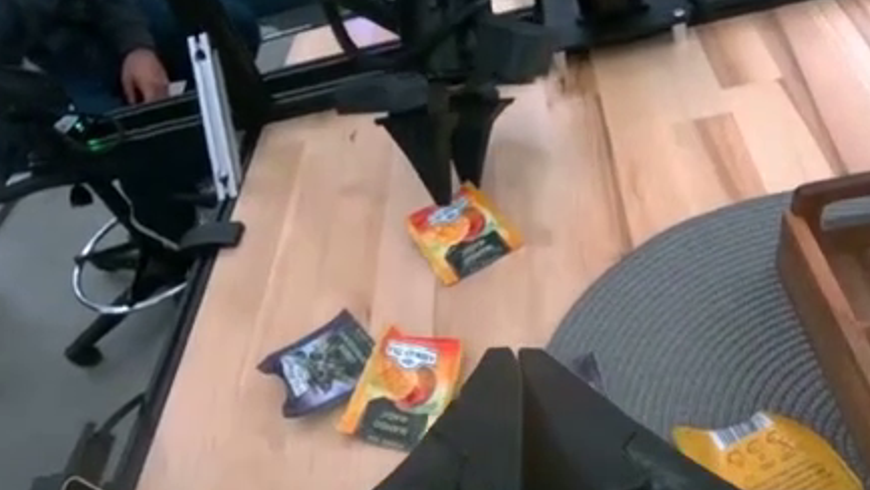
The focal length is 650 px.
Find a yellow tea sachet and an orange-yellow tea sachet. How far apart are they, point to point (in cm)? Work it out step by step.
Yellow tea sachet: pixel (766, 452), depth ≈ 30.5 cm
Orange-yellow tea sachet: pixel (463, 233), depth ≈ 47.8 cm
Offset across the image ≈ 18.0 cm
Depth offset = 47.8 − 30.5 = 17.3 cm
Straight-line distance = √(offset across the image² + depth offset²) = √(18.0² + 17.3²) = 25.0 cm
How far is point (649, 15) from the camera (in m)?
0.574
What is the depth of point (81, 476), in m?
0.381
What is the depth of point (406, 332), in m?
0.440
